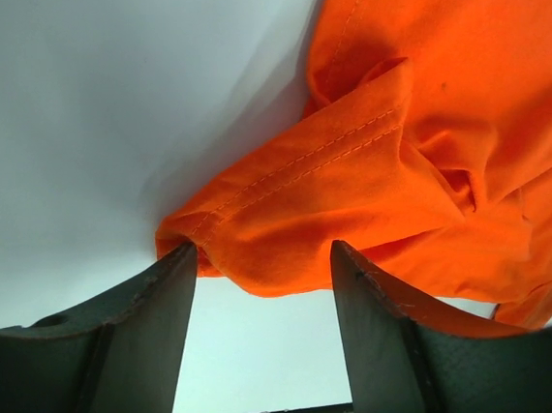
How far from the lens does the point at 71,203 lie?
0.411 feet

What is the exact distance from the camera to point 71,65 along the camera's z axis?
0.345ft

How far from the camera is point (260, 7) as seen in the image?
0.402 ft

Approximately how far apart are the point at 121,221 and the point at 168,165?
0.088 ft

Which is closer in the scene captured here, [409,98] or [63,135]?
[63,135]

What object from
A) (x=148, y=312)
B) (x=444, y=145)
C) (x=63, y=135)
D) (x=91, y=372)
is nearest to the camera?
(x=91, y=372)

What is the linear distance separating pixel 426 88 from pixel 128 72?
131 millimetres

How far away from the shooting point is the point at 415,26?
14.9cm

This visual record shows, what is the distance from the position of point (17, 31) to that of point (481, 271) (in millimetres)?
338

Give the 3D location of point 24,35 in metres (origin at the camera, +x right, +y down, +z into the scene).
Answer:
(-0.066, -0.045, 0.097)

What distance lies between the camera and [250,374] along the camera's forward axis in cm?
23.6

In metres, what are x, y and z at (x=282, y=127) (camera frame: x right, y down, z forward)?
(0.002, -0.032, 0.151)

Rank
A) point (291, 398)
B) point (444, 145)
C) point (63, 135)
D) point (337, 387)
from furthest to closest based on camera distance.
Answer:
point (337, 387) > point (291, 398) > point (444, 145) > point (63, 135)

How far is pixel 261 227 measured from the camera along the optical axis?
5.81 inches

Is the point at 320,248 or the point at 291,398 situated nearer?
the point at 320,248

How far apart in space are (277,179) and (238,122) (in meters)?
0.026

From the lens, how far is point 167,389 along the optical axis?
10.4 cm

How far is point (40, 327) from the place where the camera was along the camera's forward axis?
0.067m

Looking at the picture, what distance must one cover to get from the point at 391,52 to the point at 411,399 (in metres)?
0.128

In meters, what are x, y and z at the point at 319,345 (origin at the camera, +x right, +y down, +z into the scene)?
(0.029, 0.095, 0.258)

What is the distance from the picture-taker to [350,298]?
115 millimetres

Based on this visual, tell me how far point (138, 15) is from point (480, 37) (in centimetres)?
15.2

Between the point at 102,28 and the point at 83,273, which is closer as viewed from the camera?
the point at 102,28
